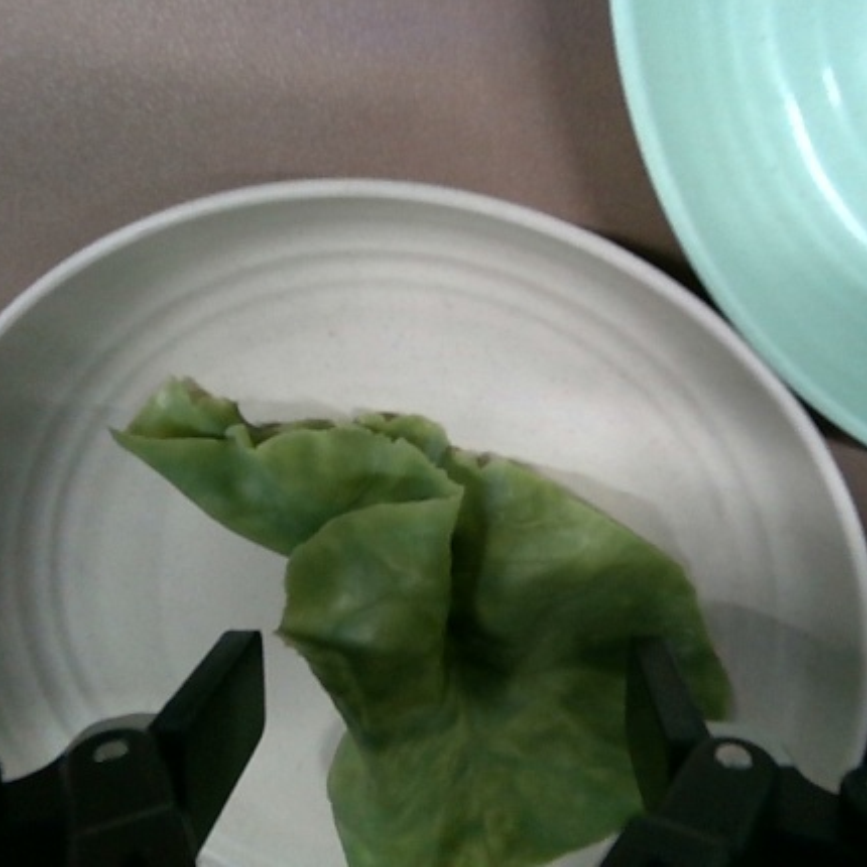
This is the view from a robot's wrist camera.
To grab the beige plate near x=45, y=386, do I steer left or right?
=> Left
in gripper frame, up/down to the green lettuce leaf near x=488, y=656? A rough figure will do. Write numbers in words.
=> Up: eight millimetres
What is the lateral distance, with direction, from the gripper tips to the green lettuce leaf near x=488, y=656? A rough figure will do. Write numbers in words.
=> Right: nine millimetres
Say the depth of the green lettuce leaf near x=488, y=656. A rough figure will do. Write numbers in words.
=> One hundred sixty-one millimetres
